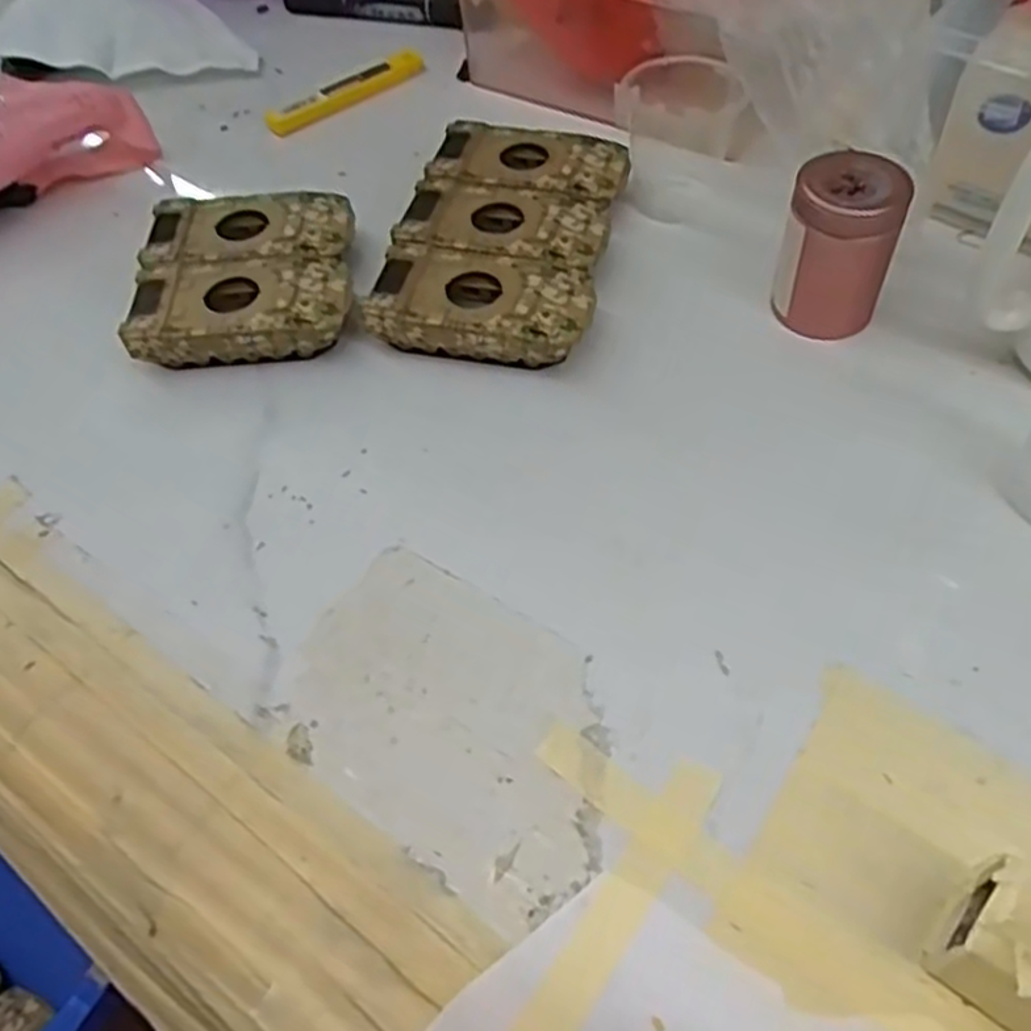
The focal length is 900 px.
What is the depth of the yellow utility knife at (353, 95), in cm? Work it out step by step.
Edge pixels: (268, 127), (421, 57)
Actual size across the line of sight ~ 9.9 cm
Apparent size = sqrt((421 - 268)**2 + (127 - 57)**2) = 168 px
Depth = focal length * actual size / apparent size = 900 * 9.9 / 168 = 53.0 cm
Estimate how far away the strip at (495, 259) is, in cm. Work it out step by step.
Edge pixels: (524, 128), (465, 359)
Actual size across the line of sight ~ 11.3 cm
Apparent size = sqrt((524 - 465)**2 + (359 - 128)**2) = 238 px
Depth = focal length * actual size / apparent size = 900 * 11.3 / 238 = 42.7 cm
